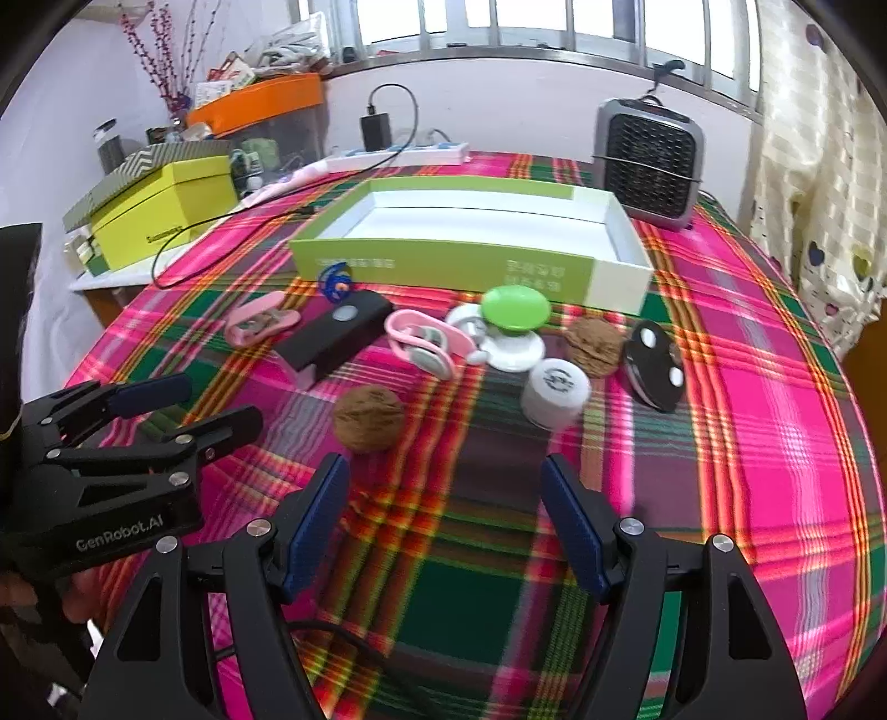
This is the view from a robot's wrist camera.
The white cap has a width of 1.0 inches.
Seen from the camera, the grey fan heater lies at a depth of 9.0 inches.
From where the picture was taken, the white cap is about 5.2 inches away.
